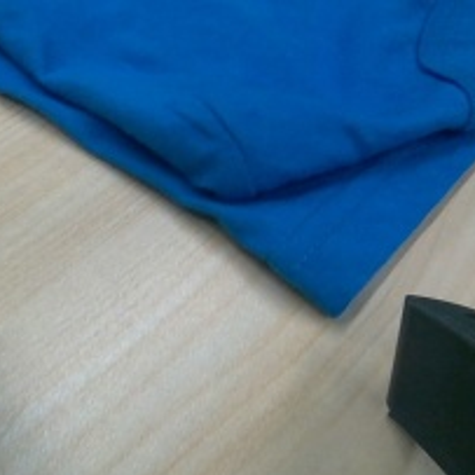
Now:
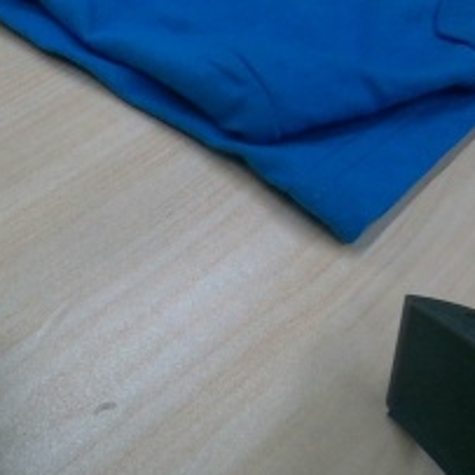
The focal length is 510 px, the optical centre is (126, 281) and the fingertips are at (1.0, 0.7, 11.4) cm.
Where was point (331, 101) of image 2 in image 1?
[309, 155]
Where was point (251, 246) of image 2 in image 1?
[228, 320]
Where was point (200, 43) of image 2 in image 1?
[164, 88]
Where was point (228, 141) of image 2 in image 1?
[199, 200]
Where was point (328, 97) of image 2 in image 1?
[306, 149]
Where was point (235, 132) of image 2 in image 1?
[206, 190]
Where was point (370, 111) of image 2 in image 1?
[353, 162]
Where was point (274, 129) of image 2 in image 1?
[249, 187]
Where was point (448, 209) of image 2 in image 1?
[438, 270]
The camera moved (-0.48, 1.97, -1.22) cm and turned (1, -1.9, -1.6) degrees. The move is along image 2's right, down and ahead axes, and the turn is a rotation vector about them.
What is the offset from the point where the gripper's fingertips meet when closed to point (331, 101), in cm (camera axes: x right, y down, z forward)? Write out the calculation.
Same point in image 1: (309, 155)
Lens distortion: small
Corrected for the turn = (309, 155) rotated by (-1, 1.9, 1.6) degrees = (331, 168)
Parallax in y = 168 - 101 = 67 px
Pixels from centre = 168 - 281 = -113 px
Depth = (focal length · move down - pixels from centre · move ahead) / parallax = (510 · 1.97 - (-113) · (-1.22)) / 67 = (1004.7 - 137.86) / 67 = 866.84 / 67 = 12.9 cm
Right of the camera = (x - centre x) · depth / focal length = (331 - 126) · 12.9 / 510 = 5.2 cm
Down from the camera = (y - centre y) · depth / focal length = (101 - 281) · 12.9 / 510 = -4.6 cm
From the fingertips = (right, down, depth) - fingertips = (5.2, -4.6, 12.9) - (1.0, 0.7, 11.4) = (4.2, -5.3, 1.5) cm
Is that point where the fingertips would close? no
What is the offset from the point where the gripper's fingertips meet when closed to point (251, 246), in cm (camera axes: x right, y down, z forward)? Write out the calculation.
Same point in image 1: (228, 320)
Lens distortion: small
Corrected for the turn = (228, 320) rotated by (-1, 1.9, 1.6) degrees = (245, 332)
Parallax in y = 332 - 246 = 86 px
Pixels from centre = 332 - 281 = 51 px
Depth = (focal length · move down - pixels from centre · move ahead) / parallax = (510 · 1.97 - 51 · (-1.22)) / 86 = (1004.7 - (-62.22)) / 86 = 1066.92 / 86 = 12.4 cm
Right of the camera = (x - centre x) · depth / focal length = (251 - 126) · 12.4 / 510 = 3.0 cm
Down from the camera = (y - centre y) · depth / focal length = (246 - 281) · 12.4 / 510 = -0.9 cm
From the fingertips = (right, down, depth) - fingertips = (3.0, -0.9, 12.4) - (1.0, 0.7, 11.4) = (2.0, -1.6, 1.0) cm
Is that point where the fingertips would close? maybe
